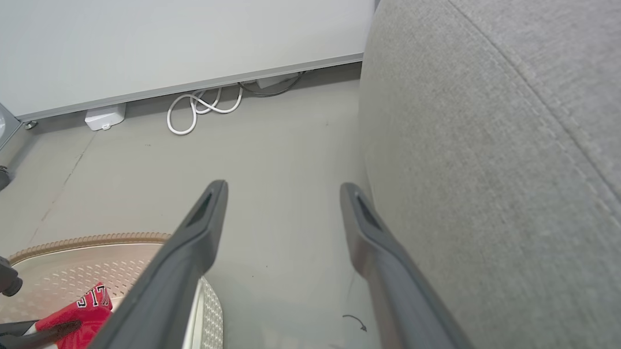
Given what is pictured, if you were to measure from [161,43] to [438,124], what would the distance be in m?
0.599

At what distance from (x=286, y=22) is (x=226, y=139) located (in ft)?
0.900

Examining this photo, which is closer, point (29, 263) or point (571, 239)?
point (571, 239)

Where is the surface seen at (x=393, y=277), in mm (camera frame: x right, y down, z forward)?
(20, 25, 70)

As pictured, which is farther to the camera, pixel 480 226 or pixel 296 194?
pixel 296 194

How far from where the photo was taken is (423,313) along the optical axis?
0.062m

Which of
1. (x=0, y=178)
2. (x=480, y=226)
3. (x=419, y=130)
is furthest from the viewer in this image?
(x=0, y=178)

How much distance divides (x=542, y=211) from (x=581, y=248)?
0.018 m

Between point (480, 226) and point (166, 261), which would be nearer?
point (166, 261)

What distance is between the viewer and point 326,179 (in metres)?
0.527

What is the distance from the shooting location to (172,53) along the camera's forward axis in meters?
0.582

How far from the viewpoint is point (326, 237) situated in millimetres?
456

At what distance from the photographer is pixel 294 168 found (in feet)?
1.811

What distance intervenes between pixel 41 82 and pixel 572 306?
2.959 feet

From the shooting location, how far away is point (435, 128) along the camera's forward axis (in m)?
0.179

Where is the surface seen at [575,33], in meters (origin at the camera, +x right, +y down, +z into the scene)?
(0.123, -0.065, 0.134)

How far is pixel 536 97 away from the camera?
0.424 feet

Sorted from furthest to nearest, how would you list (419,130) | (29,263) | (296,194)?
1. (296,194)
2. (29,263)
3. (419,130)

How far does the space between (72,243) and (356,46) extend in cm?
61.5

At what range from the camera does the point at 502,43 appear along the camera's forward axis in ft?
0.508

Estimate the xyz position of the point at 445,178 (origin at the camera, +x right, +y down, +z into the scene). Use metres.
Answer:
(0.076, 0.002, 0.166)

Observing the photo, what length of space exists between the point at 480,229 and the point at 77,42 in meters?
0.752

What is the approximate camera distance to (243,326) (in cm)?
38.1
